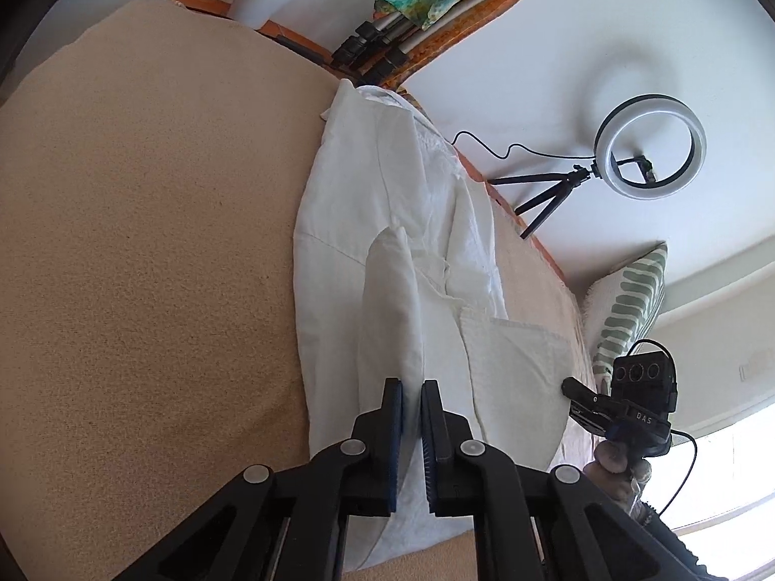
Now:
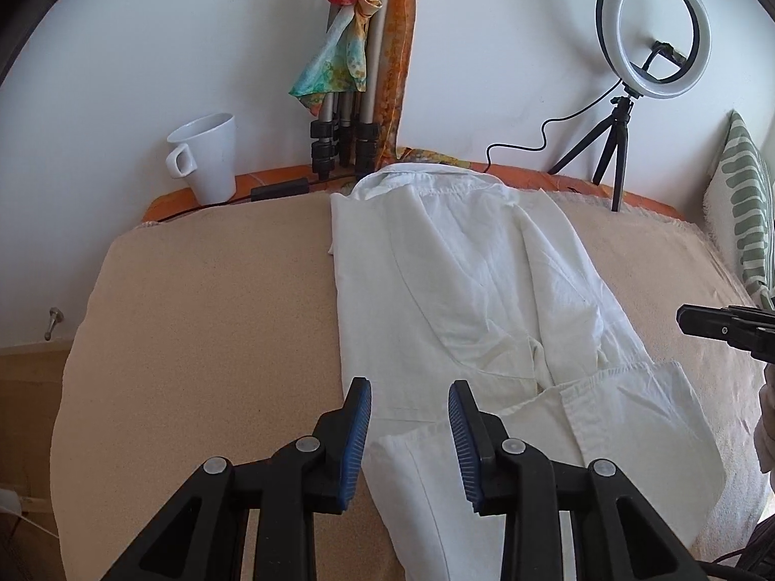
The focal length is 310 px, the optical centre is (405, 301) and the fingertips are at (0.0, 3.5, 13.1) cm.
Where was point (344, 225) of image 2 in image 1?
[347, 104]
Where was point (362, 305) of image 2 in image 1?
[341, 162]
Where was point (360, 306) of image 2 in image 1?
[339, 161]
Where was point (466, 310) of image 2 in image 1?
[417, 210]
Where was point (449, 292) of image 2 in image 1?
[412, 191]
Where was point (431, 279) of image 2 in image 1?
[402, 177]
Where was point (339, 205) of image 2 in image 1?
[348, 89]
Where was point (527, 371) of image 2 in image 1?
[438, 277]
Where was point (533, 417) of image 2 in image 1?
[440, 306]
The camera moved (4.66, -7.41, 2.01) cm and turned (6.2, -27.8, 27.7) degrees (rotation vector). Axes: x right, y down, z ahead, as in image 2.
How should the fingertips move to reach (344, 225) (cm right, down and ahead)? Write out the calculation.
In image 1: (347, 104)
Lens distortion: too large to triangulate
Depth by eye ≈ 25.8 cm
Right of the camera ≈ -5.2 cm
Down from the camera ≈ -6.6 cm
From the fingertips = (right, down, depth) - fingertips = (-5.2, -6.6, 25.8) - (0.0, 3.5, 13.1) = (-5.2, -10.1, 12.7) cm
If I closed now, would that point be between the fingertips? no
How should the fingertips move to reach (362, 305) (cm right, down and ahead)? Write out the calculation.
In image 1: (341, 162)
Lens distortion: too large to triangulate
Depth by eye ≈ 20.8 cm
Right of the camera = (x - centre x) * depth / focal length = (362 - 405) * 20.8 / 310 = -2.9 cm
Down from the camera = (y - centre y) * depth / focal length = (305 - 301) * 20.8 / 310 = 0.3 cm
From the fingertips = (right, down, depth) - fingertips = (-2.9, 0.3, 20.8) - (0.0, 3.5, 13.1) = (-2.9, -3.2, 7.7) cm
If I closed now, would that point be between the fingertips? no
